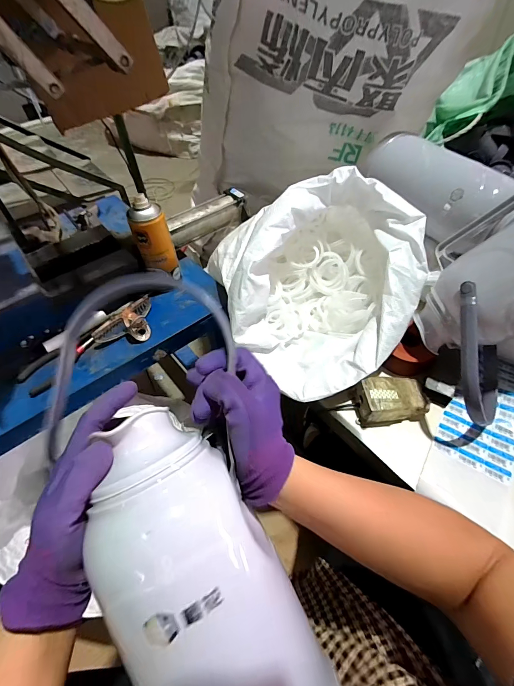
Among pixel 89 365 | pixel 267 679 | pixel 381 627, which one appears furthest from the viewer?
pixel 89 365

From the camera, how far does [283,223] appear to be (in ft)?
1.83

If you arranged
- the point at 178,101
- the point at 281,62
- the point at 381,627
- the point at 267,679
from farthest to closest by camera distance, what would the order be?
the point at 178,101, the point at 281,62, the point at 381,627, the point at 267,679

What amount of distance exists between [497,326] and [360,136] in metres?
0.56

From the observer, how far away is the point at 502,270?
0.44 m

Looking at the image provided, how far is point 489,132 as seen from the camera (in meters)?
1.35

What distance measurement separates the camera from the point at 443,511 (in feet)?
1.02

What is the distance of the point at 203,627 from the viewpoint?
0.24m

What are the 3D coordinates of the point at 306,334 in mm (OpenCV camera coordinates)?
(93, -15, 626)

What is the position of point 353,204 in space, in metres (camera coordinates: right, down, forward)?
(0.181, -0.260, 0.619)

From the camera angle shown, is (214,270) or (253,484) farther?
(214,270)

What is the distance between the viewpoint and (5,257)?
570 mm

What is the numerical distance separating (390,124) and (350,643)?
94.9cm

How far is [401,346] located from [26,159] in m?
2.07

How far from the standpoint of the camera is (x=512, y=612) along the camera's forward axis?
9.90 inches

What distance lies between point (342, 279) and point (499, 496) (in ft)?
1.39

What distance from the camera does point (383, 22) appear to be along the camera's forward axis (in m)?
0.58

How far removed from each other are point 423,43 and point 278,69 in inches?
10.84

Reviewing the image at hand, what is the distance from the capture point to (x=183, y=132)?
2333 millimetres

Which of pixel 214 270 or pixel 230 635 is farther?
pixel 214 270

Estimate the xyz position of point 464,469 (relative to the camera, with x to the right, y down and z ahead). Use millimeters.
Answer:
(305, 185, 485)

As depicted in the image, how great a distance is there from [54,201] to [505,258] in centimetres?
212.2

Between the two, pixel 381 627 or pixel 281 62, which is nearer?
pixel 381 627
